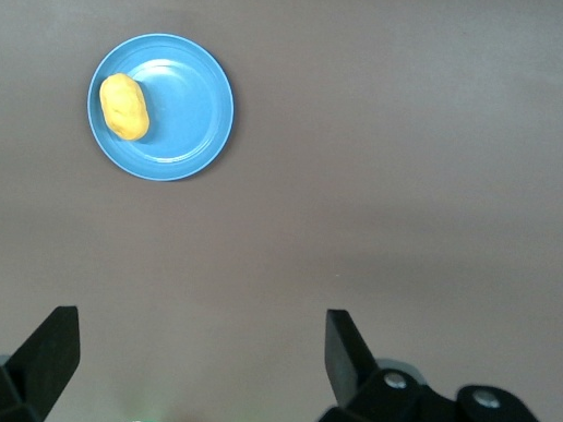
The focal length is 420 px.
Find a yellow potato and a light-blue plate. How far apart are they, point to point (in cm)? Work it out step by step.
Yellow potato: pixel (123, 106), depth ≈ 54.3 cm
Light-blue plate: pixel (188, 110), depth ≈ 59.1 cm
Difference across the image ≈ 7.8 cm
Depth difference = 59.1 - 54.3 = 4.8 cm
Straight-line distance = sqrt(difference across the image^2 + depth difference^2) = sqrt(7.8^2 + 4.8^2) = 9.2 cm
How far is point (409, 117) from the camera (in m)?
0.593
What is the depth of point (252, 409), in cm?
67.9
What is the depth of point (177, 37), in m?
0.560
